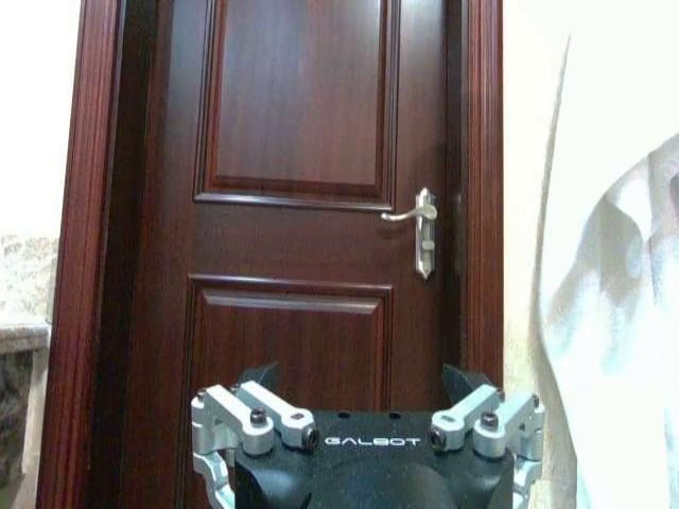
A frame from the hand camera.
Q: Check whether the door at (308, 212) lies at a greater depth than the spot at pixel (535, 284). Write 1 for yes and 0 for no.
A: 1
Q: Need depth of the spot at pixel (511, 245) from the camera.
A: 26.4 inches
Q: How far off is the spot at pixel (394, 313) from whoever took this picture?
A: 29.7 inches
Q: If I'm looking through this camera, how far away is the spot at pixel (335, 148)?
A: 30.9 inches
Q: Depth estimate for the spot at pixel (353, 242), please.
A: 30.2 inches
Q: What distance is the spot at pixel (121, 42) from the camera at?
A: 27.4 inches
Q: Please estimate how far the spot at pixel (511, 245) lies from the door at (308, 212).
A: 16.5 inches
